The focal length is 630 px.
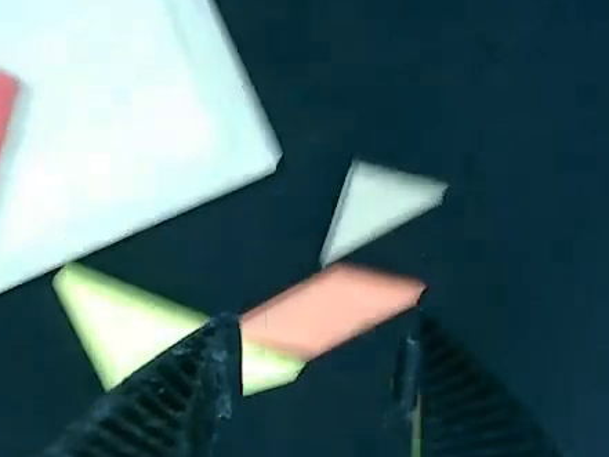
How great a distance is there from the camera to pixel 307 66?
0.698 ft

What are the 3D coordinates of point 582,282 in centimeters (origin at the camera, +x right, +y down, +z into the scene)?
(12.0, 2.3, 27.6)

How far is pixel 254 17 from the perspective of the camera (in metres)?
0.203

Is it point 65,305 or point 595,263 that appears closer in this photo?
point 65,305

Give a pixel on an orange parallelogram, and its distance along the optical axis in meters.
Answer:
(329,308), 0.244 meters

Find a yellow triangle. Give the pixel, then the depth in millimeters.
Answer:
[137,325], 228 millimeters

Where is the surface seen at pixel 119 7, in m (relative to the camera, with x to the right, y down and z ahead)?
(-0.056, -0.067, 0.190)

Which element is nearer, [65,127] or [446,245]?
[65,127]

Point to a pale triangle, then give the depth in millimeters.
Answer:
[377,205], 237 millimeters

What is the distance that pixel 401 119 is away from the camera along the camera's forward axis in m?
0.228

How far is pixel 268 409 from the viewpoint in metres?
0.257

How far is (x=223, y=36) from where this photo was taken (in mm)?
201

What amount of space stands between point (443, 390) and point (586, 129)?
0.592 ft

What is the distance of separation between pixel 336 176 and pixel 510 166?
7.0cm

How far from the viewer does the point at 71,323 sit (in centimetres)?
22.2

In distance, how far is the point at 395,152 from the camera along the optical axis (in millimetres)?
232

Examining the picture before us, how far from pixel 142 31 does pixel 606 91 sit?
0.173 meters

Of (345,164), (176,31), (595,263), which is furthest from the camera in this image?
(595,263)

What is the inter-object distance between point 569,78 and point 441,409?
0.180 meters

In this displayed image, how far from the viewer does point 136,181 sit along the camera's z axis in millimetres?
208
